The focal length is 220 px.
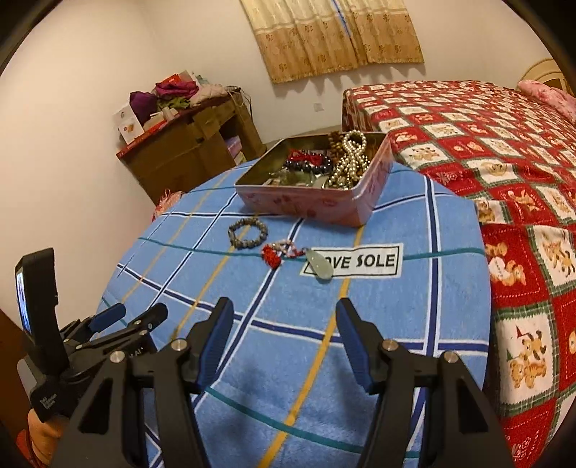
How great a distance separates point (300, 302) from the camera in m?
0.193

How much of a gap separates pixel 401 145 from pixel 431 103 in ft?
1.250

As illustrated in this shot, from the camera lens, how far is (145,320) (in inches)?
6.31

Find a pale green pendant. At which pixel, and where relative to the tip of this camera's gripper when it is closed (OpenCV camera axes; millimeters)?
[319, 268], offset (35, -15, 79)

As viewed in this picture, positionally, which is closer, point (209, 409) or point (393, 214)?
point (209, 409)

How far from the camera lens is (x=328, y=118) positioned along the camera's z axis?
6.244 ft

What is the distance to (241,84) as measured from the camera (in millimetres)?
1701

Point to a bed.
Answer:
[503, 151]

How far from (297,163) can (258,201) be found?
0.081 m

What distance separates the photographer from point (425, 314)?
0.130 m

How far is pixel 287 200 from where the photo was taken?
0.265 m

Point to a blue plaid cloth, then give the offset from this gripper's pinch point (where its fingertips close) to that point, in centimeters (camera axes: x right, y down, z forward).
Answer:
(424, 317), offset (10.2, 1.5, 0.0)

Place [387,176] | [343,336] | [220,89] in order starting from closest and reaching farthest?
[343,336]
[387,176]
[220,89]

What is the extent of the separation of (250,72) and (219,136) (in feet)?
3.267

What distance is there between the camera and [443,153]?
0.279 m

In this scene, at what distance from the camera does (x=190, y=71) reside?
4.618 feet

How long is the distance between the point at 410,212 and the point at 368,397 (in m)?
0.174

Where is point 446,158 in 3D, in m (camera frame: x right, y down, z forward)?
(0.272, -0.144, 0.267)

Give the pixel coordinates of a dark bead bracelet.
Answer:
(309,165)

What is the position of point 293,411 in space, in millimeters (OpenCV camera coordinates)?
(8, 114, 121)

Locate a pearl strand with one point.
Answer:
[350, 158]

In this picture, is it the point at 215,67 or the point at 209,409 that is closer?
the point at 209,409
